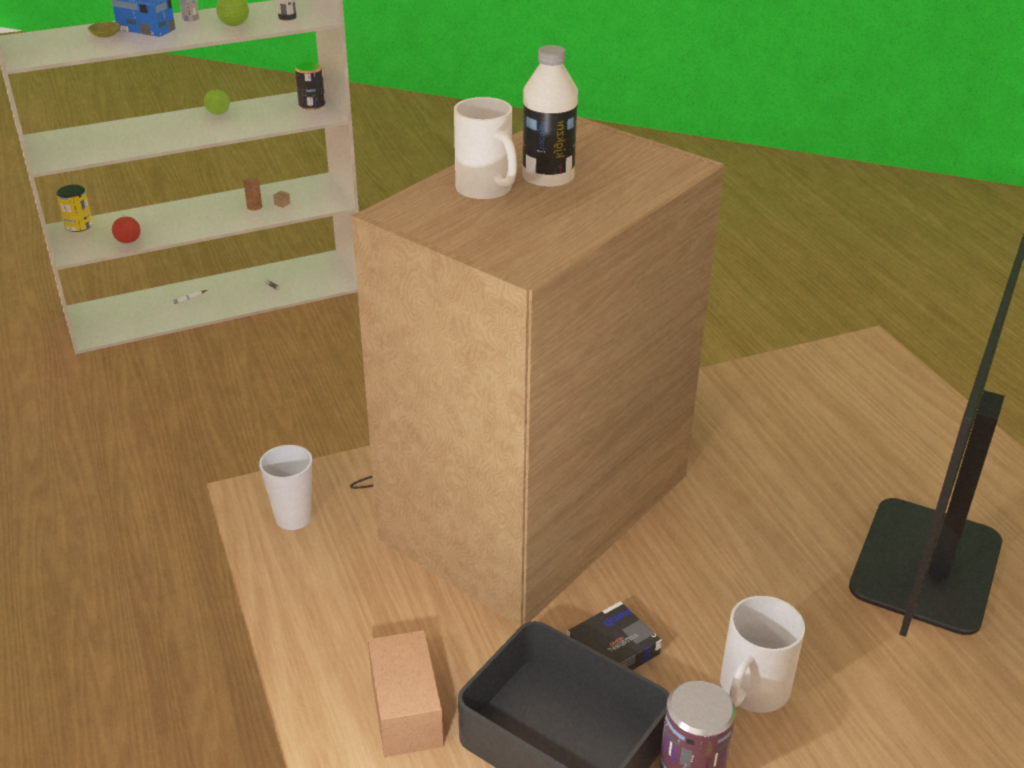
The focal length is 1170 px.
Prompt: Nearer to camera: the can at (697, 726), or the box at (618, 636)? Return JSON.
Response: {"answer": "can"}

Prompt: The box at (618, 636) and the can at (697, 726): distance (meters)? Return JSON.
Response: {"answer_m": 0.22}

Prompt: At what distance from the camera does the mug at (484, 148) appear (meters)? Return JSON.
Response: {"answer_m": 1.33}

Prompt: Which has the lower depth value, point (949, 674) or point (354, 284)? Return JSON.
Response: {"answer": "point (949, 674)"}

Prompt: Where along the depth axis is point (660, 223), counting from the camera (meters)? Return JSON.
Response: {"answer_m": 1.37}

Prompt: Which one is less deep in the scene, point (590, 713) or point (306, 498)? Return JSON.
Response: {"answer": "point (590, 713)"}

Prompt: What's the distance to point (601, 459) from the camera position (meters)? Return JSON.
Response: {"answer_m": 1.49}

